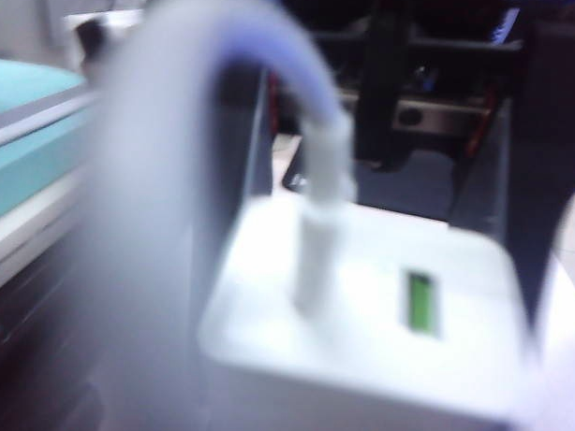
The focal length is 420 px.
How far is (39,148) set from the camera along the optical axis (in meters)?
0.23

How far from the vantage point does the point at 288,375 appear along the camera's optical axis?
51 millimetres

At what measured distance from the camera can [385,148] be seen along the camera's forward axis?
11.4cm

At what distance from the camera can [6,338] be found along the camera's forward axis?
174 mm

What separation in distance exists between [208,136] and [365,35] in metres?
0.05

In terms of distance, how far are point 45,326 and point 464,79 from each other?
0.20 metres

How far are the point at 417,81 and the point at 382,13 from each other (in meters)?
0.02

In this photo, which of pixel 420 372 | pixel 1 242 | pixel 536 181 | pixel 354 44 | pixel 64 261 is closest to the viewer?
pixel 420 372

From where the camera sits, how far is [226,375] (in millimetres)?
53

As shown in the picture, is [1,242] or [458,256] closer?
[458,256]

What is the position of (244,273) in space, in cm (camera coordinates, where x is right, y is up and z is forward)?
(-0.6, -0.8, 6.0)

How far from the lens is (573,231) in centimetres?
211.2

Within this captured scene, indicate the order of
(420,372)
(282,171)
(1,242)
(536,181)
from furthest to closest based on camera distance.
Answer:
(282,171), (1,242), (536,181), (420,372)

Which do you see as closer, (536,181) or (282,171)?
(536,181)

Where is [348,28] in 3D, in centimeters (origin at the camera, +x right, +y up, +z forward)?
(1.7, 5.1, 11.7)

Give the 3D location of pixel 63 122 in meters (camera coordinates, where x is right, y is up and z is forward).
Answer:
(-0.133, 0.056, 0.257)

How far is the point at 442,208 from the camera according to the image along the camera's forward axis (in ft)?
1.46

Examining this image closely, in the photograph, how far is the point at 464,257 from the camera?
62mm

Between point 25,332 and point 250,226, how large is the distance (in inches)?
6.46

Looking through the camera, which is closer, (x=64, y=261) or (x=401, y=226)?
(x=401, y=226)

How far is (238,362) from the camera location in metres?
0.05

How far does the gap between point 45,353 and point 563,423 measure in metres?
0.27
